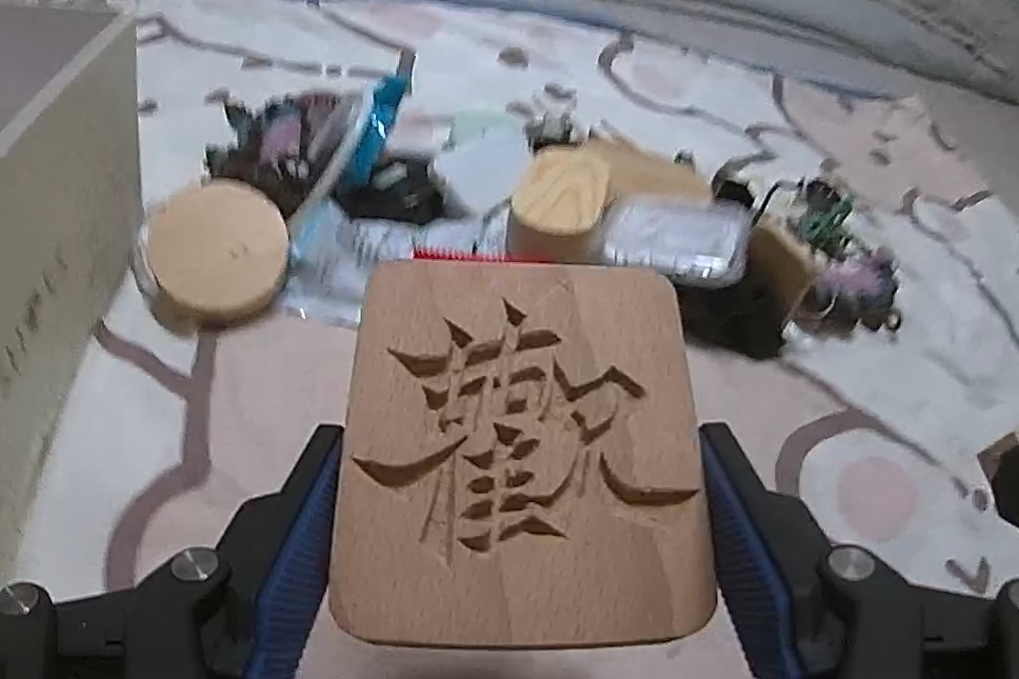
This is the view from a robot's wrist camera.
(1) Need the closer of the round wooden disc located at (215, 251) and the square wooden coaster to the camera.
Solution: square wooden coaster
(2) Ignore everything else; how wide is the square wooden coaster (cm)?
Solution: 6.1
